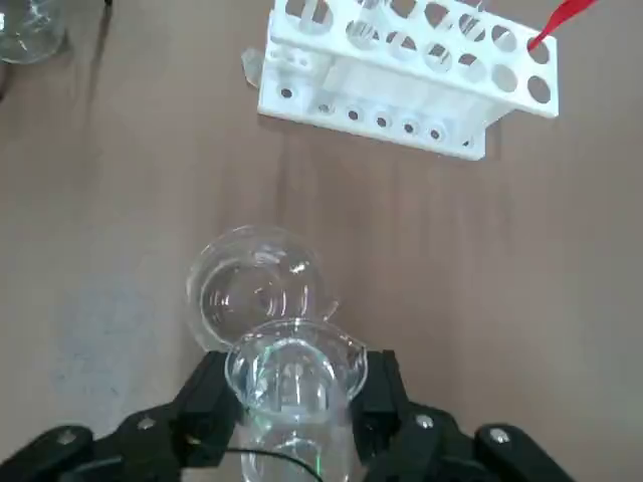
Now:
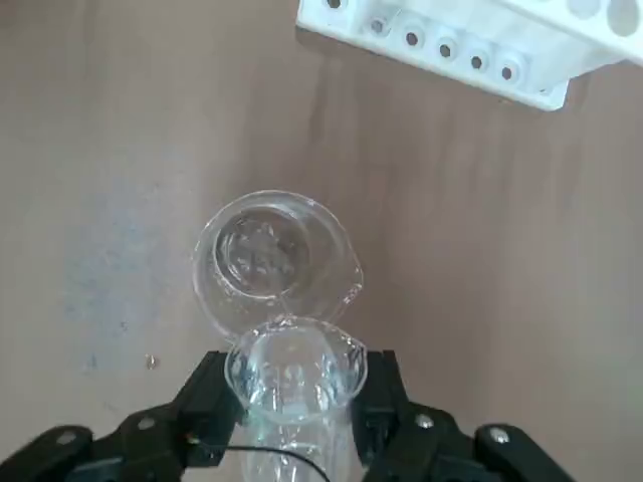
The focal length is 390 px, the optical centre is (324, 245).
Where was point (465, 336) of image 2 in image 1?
[448, 366]
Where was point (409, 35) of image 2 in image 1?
[350, 113]
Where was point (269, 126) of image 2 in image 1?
[243, 193]
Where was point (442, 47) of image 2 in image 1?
[379, 119]
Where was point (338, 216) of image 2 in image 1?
[312, 265]
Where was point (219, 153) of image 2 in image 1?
[200, 220]
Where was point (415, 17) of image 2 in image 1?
[353, 99]
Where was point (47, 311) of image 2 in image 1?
[37, 387]
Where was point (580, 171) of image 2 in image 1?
[514, 205]
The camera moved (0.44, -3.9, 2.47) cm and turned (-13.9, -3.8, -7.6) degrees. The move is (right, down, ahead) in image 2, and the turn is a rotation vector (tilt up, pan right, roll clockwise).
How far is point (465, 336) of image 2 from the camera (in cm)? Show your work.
In image 1: (448, 366)
Lens distortion: small
Corrected for the turn = (448, 366) rotated by (13.9, 3.8, 7.6) degrees = (460, 286)
Disparity in y = 286 - 336 = -50 px
Pixels from centre = 286 - 245 = 41 px
Depth = (focal length * move down - pixels from centre * move ahead) / disparity = (390 * (-3.9) - 41 * 2.47) / (-50) = (-1521 - 101.27) / (-50) = -1622.27 / (-50) = 32.4 cm
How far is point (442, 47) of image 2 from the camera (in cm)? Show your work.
In image 1: (379, 119)
Lens distortion: small
Corrected for the turn = (379, 119) rotated by (13.9, 3.8, 7.6) degrees = (439, 13)
Disparity in y = 13 - 47 = -34 px
Pixels from centre = 13 - 245 = -232 px
Depth = (focal length * move down - pixels from centre * move ahead) / disparity = (390 * (-3.9) - (-232) * 2.47) / (-34) = (-1521 - (-573.04)) / (-34) = -947.96 / (-34) = 27.9 cm
